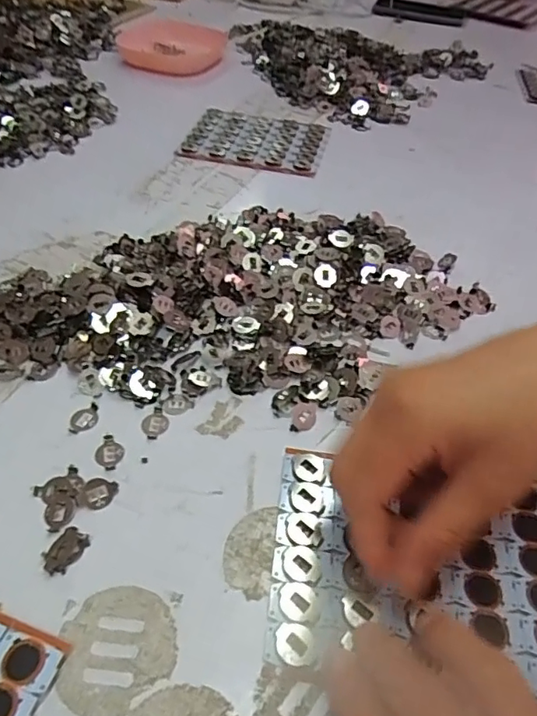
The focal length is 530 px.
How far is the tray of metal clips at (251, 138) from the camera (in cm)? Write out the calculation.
Edge pixels: (189, 131), (324, 151)
Actual size ≈ 14.9 cm
Size in pixels = √((324 − 189)² + (151 − 131)²) = 136 px
Distance from the camera = focal length × actual size ÷ size in pixels = 530 × 14.9 ÷ 136 = 58.1 cm
